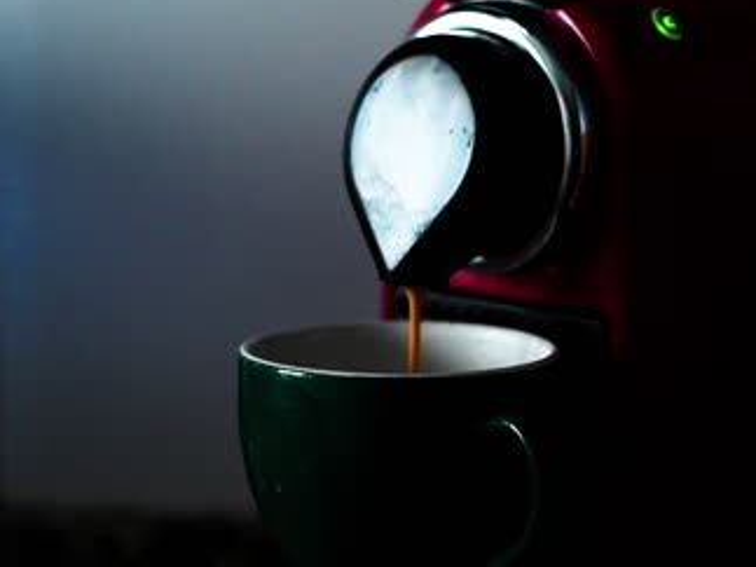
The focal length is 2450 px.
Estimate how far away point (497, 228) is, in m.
0.638
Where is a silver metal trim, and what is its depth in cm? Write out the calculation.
Pixel: (562, 97)
Endpoints: (497, 3), (548, 242)
Size in pixels = √((548 - 497)² + (242 - 3)²) = 244 px
Physical size ≈ 6.5 cm
Distance from the camera = focal length × physical size / size in pixels = 2450 × 6.5 / 244 = 65.3 cm
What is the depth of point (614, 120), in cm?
64.3
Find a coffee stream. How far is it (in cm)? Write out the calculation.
Pixel: (413, 329)
Endpoints: (413, 287), (413, 373)
Size in pixels = 373 - 287 = 86 px
Physical size ≈ 2.4 cm
Distance from the camera = focal length × physical size / size in pixels = 2450 × 2.4 / 86 = 68.4 cm
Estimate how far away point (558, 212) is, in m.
0.645
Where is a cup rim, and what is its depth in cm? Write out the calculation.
Pixel: (392, 326)
Endpoints: (237, 350), (558, 352)
Size in pixels = √((558 - 237)² + (352 - 350)²) = 321 px
Physical size ≈ 8.4 cm
Distance from the camera = focal length × physical size / size in pixels = 2450 × 8.4 / 321 = 64.1 cm
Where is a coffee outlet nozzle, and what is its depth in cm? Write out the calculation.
Pixel: (457, 155)
Endpoints: (424, 282), (499, 19)
Size in pixels = √((499 - 424)² + (282 - 19)²) = 273 px
Physical size ≈ 7.1 cm
Distance from the camera = focal length × physical size / size in pixels = 2450 × 7.1 / 273 = 63.7 cm
